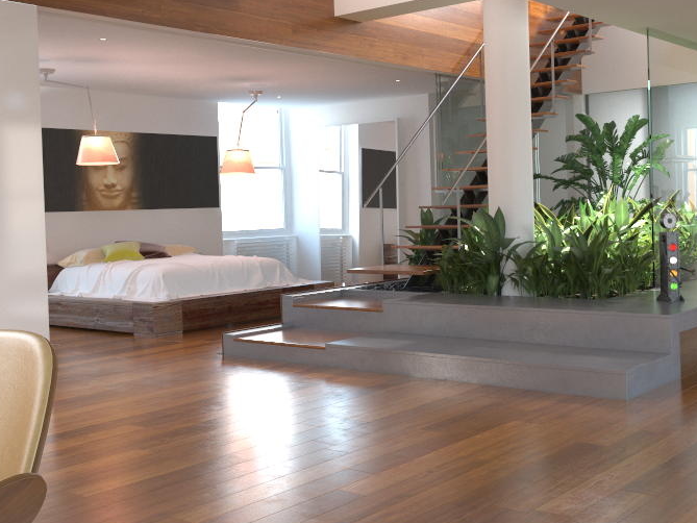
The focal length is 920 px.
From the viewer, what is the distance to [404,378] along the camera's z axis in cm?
552

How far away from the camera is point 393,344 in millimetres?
5884

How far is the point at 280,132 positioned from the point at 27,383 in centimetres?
1018

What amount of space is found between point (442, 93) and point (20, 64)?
434 centimetres

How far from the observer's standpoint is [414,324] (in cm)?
630

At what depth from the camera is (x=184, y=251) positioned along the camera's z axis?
10.00 meters

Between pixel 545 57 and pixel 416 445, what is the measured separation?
20.2ft

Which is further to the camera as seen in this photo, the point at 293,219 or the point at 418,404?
the point at 293,219

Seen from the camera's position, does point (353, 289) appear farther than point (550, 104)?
No

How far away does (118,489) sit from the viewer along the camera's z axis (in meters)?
3.57

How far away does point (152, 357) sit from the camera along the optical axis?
22.1 ft

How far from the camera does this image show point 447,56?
28.2ft

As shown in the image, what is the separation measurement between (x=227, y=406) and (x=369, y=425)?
36.3 inches

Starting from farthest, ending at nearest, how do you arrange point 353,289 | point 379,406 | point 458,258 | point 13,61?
point 353,289, point 458,258, point 13,61, point 379,406

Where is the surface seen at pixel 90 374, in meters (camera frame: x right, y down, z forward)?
(-1.67, 0.73, 6.14)

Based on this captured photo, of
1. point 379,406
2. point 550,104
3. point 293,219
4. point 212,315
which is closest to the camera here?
point 379,406

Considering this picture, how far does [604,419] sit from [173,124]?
7541 millimetres

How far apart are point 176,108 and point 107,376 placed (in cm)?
535

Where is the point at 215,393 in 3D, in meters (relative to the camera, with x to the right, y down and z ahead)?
(-0.75, 0.74, 5.33)

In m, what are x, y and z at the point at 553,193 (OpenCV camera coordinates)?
(2.34, -0.78, 10.38)

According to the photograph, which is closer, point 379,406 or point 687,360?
point 379,406

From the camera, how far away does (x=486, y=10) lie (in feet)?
21.3

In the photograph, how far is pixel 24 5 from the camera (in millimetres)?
5437
